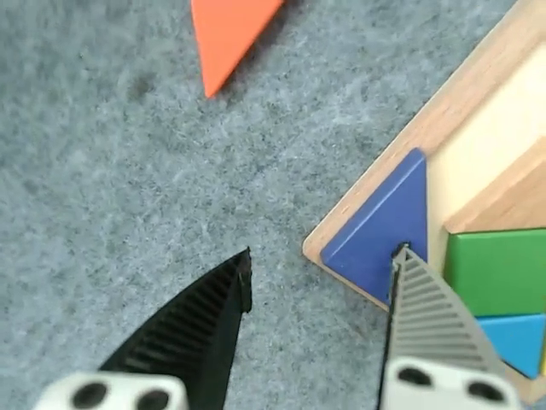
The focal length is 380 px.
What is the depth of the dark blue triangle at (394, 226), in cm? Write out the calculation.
Real size ≈ 2.8 cm
Edges: (365, 201), (427, 255)
Apparent size = √((427 − 365)² + (255 − 201)²) = 82 px
Depth = focal length × real size ÷ apparent size = 380 × 2.8 ÷ 82 = 13.0 cm
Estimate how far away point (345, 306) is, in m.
0.156
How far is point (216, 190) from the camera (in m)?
0.138
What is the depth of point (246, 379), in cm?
17.4
